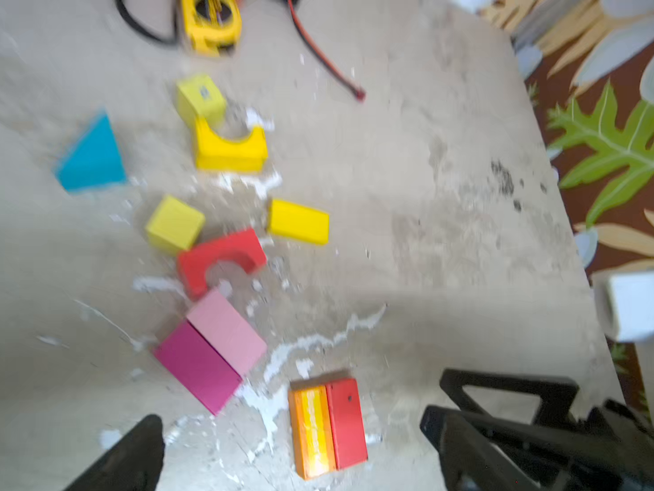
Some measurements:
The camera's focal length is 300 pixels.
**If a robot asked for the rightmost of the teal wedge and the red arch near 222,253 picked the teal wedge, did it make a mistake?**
yes

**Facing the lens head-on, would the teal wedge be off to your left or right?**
right

